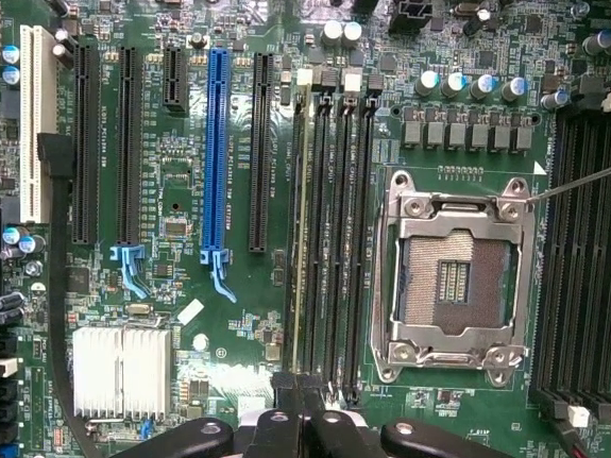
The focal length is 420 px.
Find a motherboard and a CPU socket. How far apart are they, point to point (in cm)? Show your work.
Motherboard: pixel (309, 254), depth: about 19.9 cm
CPU socket: pixel (453, 312), depth: about 20.1 cm
Gap across the image: about 7.5 cm
Depth gap = 20.1 - 19.9 = 0.2 cm
Total distance = sqrt(gap across the image^2 + depth gap^2) = sqrt(7.5^2 + 0.2^2) = 7.5 cm
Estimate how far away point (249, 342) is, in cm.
20.4
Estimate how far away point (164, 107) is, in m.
0.196
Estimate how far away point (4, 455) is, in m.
0.203
